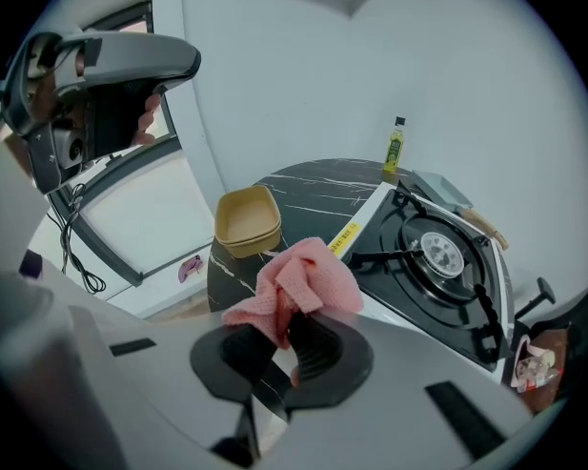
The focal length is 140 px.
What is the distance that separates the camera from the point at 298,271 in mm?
100

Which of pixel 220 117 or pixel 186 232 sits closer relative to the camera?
pixel 220 117

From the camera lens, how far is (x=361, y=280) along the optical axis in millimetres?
126

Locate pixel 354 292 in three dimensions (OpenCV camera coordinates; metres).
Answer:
(0.046, 0.044, 0.102)

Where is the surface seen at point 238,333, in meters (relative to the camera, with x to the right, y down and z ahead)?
(-0.029, 0.052, 0.065)

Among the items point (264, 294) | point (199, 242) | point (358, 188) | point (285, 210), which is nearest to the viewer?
point (264, 294)

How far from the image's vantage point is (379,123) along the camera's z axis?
0.66 metres

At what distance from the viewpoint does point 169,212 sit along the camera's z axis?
76.6 centimetres

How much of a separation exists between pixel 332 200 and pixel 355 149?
0.83m

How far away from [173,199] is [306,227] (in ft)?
3.07

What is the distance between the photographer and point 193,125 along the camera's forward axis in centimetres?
40.2

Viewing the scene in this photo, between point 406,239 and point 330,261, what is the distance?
0.404 feet

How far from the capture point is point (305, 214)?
32.9 centimetres

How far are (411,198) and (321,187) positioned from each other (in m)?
0.26

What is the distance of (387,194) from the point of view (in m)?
0.23

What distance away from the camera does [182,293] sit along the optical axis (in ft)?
2.78

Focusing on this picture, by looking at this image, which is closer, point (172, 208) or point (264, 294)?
point (264, 294)

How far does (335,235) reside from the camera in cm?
28.0

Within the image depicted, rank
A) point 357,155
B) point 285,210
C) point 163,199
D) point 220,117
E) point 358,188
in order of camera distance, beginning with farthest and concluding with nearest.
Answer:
point 357,155
point 163,199
point 220,117
point 358,188
point 285,210

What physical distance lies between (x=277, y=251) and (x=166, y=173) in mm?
897

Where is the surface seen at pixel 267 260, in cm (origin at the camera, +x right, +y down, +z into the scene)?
(-4.7, 4.5, 24.7)

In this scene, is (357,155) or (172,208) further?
(357,155)

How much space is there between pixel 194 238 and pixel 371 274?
123.9cm
